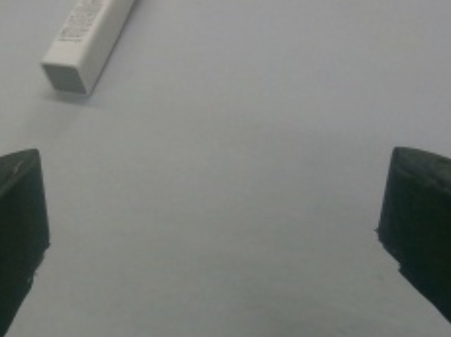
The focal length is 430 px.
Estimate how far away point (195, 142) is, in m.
0.178
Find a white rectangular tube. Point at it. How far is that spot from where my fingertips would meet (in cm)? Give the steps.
Where the fingertips would meet: pixel (217, 199), depth ≈ 11.2 cm
White rectangular tube: pixel (95, 20), depth ≈ 19.5 cm
Ahead = object depth − fingertip depth = 19.5 − 11.2 = 8.3 cm
Right of the fingertips ≈ -4.9 cm
Down from the fingertips ≈ -7.7 cm
Distance = √(ahead² + right² + down²) = √(8.3² + (-4.9)² + (-7.7)²) = 12.3 cm
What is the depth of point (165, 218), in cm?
15.9
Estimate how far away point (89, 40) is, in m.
0.190
